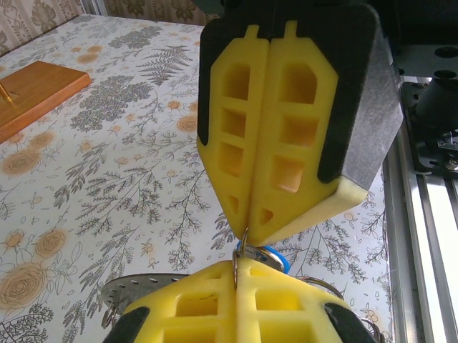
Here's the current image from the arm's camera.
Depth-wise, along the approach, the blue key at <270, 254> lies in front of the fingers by 1.2 centimeters.
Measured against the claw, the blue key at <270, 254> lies right.
